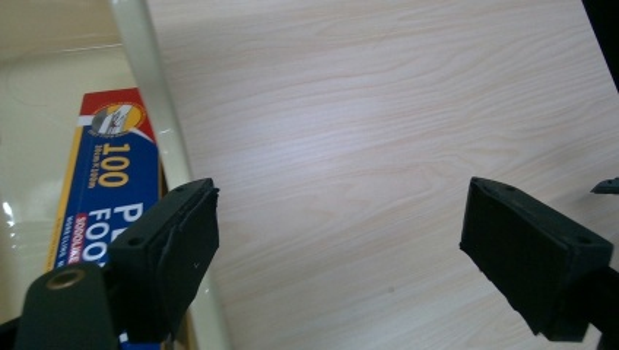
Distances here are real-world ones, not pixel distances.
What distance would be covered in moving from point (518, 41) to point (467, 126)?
143 millimetres

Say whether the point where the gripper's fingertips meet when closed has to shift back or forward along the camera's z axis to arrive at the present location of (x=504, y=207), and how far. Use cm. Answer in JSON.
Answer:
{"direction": "back", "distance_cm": 3.2}

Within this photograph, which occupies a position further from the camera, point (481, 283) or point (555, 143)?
point (555, 143)

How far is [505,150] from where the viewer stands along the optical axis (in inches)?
14.25

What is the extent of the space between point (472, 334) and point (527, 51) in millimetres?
342

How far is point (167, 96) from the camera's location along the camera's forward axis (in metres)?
0.129

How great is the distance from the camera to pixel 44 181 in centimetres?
25.1

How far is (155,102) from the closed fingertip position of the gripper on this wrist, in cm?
8.2

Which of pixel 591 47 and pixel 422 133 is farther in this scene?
pixel 591 47

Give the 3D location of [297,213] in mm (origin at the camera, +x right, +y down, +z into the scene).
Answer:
(-12, 36, 296)

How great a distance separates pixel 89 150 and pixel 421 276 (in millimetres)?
298

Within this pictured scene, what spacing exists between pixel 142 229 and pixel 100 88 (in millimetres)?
263

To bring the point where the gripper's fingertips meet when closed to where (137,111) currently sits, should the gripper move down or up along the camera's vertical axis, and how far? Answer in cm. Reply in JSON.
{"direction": "up", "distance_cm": 5.1}

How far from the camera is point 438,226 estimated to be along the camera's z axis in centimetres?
32.9

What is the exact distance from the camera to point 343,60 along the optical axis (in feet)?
1.080

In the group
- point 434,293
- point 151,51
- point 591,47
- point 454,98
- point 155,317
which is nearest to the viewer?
point 155,317

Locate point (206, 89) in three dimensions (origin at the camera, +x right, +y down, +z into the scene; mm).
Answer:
(-95, -79, 290)

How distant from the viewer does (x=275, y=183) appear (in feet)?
0.969

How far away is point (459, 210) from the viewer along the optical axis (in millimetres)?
337

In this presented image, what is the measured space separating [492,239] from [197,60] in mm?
285

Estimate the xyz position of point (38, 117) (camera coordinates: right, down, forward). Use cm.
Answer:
(-22.2, -4.7, 25.7)

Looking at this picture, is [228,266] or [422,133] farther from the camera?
[422,133]

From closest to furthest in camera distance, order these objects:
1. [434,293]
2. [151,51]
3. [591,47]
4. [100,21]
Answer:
[151,51]
[100,21]
[434,293]
[591,47]

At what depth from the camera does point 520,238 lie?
2.99 inches

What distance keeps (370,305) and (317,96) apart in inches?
8.23

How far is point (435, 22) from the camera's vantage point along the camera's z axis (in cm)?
36.5

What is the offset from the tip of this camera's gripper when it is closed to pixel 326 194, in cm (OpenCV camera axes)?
(0.6, 1.1, 19.2)
